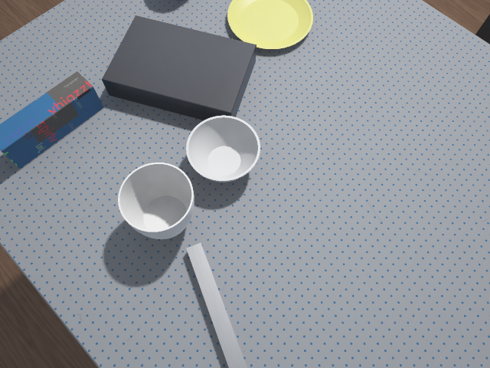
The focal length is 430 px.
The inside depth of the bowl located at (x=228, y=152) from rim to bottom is 38 mm.
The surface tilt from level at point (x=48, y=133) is 90°.
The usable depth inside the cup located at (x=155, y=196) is 67 mm.
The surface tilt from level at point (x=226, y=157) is 0°.
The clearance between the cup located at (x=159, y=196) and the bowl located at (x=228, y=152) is 23 mm.
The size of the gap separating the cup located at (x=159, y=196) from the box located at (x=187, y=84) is 112 mm.
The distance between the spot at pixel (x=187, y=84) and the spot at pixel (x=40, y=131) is 199 mm.
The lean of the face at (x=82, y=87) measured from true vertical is 89°.
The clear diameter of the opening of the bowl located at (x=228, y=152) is 87 mm.
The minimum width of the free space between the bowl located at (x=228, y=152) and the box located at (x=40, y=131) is 145 mm.
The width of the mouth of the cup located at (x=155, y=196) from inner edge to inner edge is 79 mm.
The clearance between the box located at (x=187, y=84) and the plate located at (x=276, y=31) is 18 mm.
